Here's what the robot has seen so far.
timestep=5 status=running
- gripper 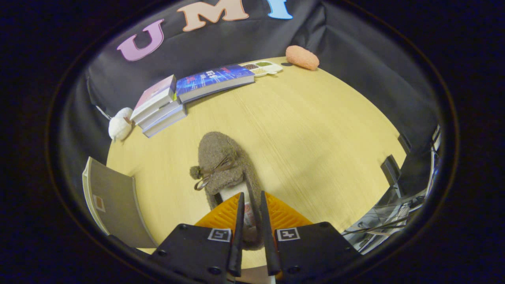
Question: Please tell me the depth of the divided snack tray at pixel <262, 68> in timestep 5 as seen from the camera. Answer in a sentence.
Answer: Measured from the camera, the divided snack tray at pixel <262, 68> in timestep 5 is 46.6 cm away.

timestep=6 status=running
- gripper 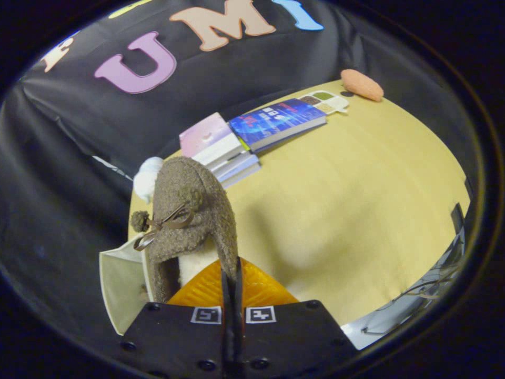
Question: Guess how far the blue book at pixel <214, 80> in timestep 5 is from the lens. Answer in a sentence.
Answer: Along the camera's viewing axis, the blue book at pixel <214, 80> in timestep 5 is 35.9 cm out.

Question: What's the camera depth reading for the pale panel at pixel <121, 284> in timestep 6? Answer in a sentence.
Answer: The z-distance from the camera to the pale panel at pixel <121, 284> in timestep 6 is 25.2 cm.

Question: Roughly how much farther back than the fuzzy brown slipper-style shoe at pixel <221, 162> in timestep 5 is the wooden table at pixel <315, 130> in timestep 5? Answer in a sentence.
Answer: Compared with the fuzzy brown slipper-style shoe at pixel <221, 162> in timestep 5, the wooden table at pixel <315, 130> in timestep 5 is farther from the lens by 9.5 cm.

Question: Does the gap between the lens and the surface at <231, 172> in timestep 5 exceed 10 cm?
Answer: Yes.

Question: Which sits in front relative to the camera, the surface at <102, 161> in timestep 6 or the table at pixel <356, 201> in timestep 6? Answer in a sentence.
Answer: Looking at the surface at <102, 161> in timestep 6 and the table at pixel <356, 201> in timestep 6, the camera sits closer to the table at pixel <356, 201> in timestep 6.

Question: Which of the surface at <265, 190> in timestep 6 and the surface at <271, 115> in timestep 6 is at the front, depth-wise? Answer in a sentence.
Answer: Out of the surface at <265, 190> in timestep 6 and the surface at <271, 115> in timestep 6, closest to the camera is the surface at <265, 190> in timestep 6.

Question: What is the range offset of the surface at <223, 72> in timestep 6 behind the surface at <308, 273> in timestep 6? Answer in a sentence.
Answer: The depth gap between the surface at <308, 273> in timestep 6 and the farther surface at <223, 72> in timestep 6 is 27.2 cm.

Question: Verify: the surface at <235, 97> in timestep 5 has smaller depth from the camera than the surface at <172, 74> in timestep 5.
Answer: Yes.

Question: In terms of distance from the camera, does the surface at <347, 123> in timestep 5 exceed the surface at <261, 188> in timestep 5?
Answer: Yes.

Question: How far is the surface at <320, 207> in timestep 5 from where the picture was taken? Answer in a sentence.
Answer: Measured from the camera, the surface at <320, 207> in timestep 5 is 18.9 cm away.

